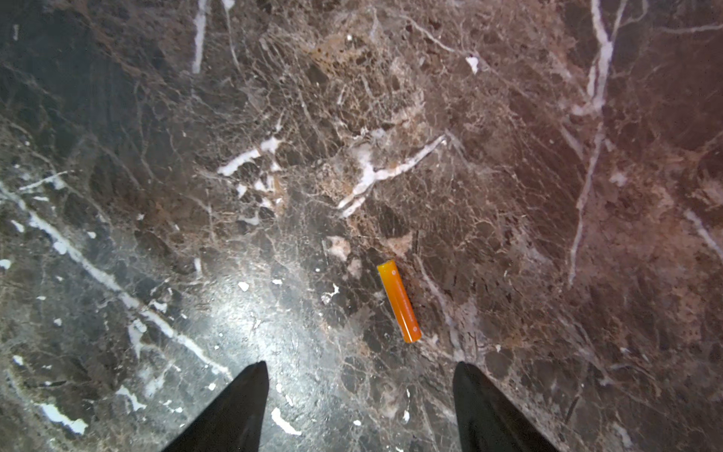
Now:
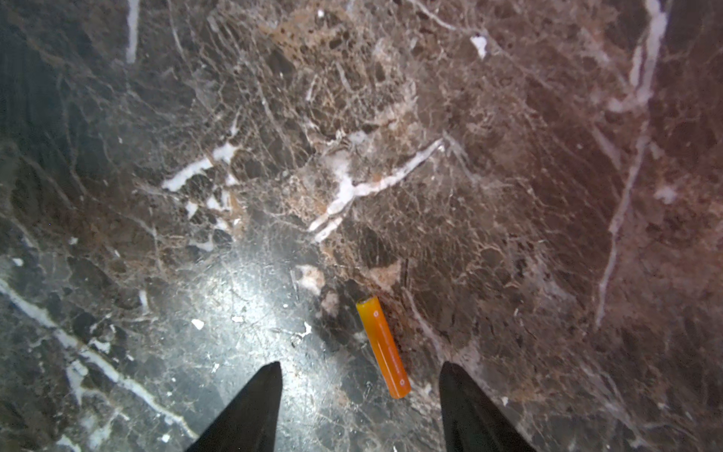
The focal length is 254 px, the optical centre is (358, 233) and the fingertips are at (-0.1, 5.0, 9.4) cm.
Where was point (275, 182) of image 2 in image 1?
[311, 168]
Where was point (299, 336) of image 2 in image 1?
[328, 295]
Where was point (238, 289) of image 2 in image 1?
[279, 256]
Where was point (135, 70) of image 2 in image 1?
[199, 79]
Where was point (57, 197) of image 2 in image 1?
[129, 180]
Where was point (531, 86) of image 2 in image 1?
[513, 95]
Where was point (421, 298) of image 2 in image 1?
[429, 262]
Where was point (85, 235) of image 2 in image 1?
[150, 212]
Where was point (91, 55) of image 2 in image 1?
[163, 67]
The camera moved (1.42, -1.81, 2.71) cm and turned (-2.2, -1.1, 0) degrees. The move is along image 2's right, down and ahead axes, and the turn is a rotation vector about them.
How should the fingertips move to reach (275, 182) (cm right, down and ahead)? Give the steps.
In image 1: (311, 168)
Lens distortion: small
With the camera's turn undone = (311, 168) rotated by (2.2, 1.1, 0) degrees = (316, 158)
Shift in x = 316 − 275 = 41 px
Pixels from centre = 316 − 358 = -42 px
Depth = (focal length × move right − pixels from centre × move ahead) / shift = (254 × 1.42 − (-42) × 2.71) / 41 = (360.68 − (-113.82)) / 41 = 474.5 / 41 = 11.6 cm
Right of the camera = (x − centre x) × depth / focal length = (275 − 358) × 11.6 / 254 = -3.8 cm
Down from the camera = (y − centre y) × depth / focal length = (182 − 233) × 11.6 / 254 = -2.3 cm
From the fingertips = (right, down, depth) − fingertips = (-3.8, -2.3, 11.6) − (-0.1, 5.0, 9.4) = (-3.7, -7.3, 2.2) cm
Between the fingers? no
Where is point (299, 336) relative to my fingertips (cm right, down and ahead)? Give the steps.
In image 1: (328, 295)
Lens distortion: small
With the camera's turn undone = (328, 295) rotated by (2.2, 1.1, 0) degrees = (333, 285)
Shift in y = 285 − 336 = -51 px
Pixels from centre = 285 − 233 = 52 px
Depth = (focal length × move down − pixels from centre × move ahead) / shift = (254 × (-1.81) − 52 × 2.71) / (-51) = (-459.74 − 140.92) / (-51) = -600.66 / (-51) = 11.8 cm
Right of the camera ≈ -2.7 cm
Down from the camera ≈ 4.5 cm
From the fingertips = (right, down, depth) − fingertips = (-2.7, 4.5, 11.8) − (-0.1, 5.0, 9.4) = (-2.6, -0.5, 2.4) cm
Between the fingers? no
